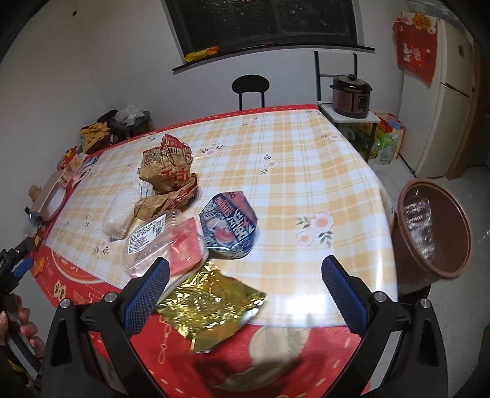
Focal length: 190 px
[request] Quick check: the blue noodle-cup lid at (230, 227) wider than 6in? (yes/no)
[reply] no
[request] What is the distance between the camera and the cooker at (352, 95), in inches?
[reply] 34.5in
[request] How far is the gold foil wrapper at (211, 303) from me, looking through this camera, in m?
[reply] 0.224m
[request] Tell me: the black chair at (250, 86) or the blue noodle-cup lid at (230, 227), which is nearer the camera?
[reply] the blue noodle-cup lid
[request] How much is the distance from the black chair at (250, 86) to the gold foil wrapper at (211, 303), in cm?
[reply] 108.7cm
